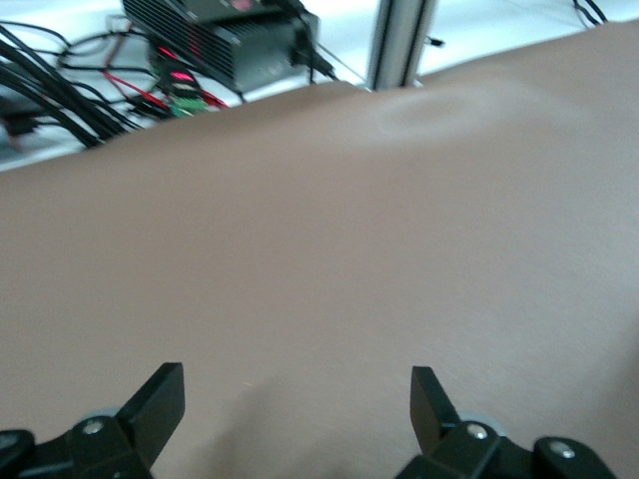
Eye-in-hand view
- Can you tell me the distance from the gripper's fingers to the metal post? I need it in cm.
= 33.0
- If the end effector should aim straight at the black box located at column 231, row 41, what in-plane move is needed? I need it in cm. Use signs: + is right and down.
= (-7.9, -23.9)
